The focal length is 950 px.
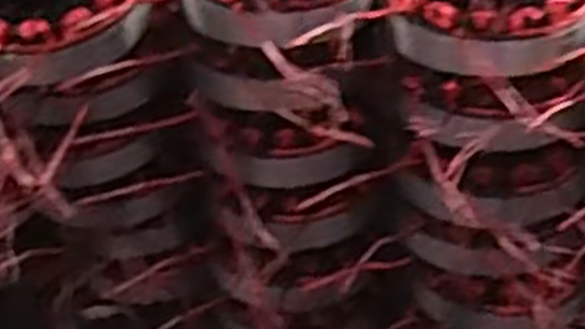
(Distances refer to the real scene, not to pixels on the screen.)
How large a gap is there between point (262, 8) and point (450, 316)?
0.164 meters

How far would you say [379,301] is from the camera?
1.537 ft

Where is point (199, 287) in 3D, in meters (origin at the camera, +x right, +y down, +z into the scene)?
(-0.044, 0.059, 0.470)

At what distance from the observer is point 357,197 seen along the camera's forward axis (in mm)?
436

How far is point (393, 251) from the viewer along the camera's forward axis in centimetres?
42.9

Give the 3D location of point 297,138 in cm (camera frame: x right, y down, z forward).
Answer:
(0.3, -1.1, 40.9)

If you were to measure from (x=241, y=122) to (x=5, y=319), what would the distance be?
18.0cm

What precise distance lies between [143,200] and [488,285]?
0.530 ft

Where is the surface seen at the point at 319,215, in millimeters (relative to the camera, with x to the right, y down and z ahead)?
(13, 22, 428)

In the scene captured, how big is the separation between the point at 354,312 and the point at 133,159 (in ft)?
0.418

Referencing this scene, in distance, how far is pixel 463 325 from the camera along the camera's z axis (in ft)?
1.400

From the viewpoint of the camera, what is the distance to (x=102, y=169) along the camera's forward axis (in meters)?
0.429

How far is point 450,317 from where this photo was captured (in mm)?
429

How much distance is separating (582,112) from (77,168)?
0.218 m

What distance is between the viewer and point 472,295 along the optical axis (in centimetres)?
42.1

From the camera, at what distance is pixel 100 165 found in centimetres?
42.8

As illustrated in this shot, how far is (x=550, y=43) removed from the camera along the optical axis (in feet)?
1.173
